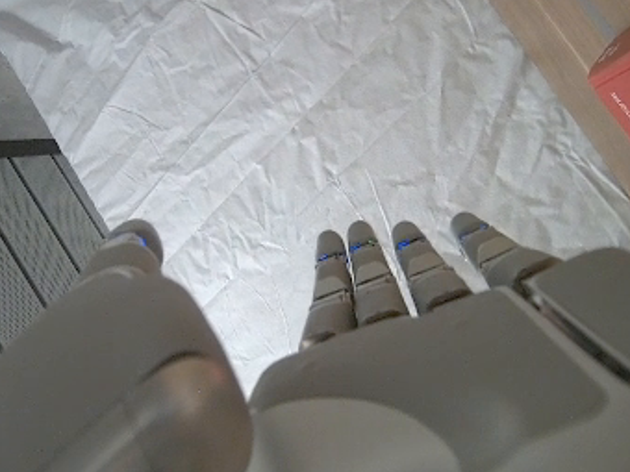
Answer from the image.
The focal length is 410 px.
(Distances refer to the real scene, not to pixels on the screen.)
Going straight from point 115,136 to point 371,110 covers 55.0 centimetres.
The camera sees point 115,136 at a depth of 85.5 centimetres.
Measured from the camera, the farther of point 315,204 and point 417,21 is point 315,204.
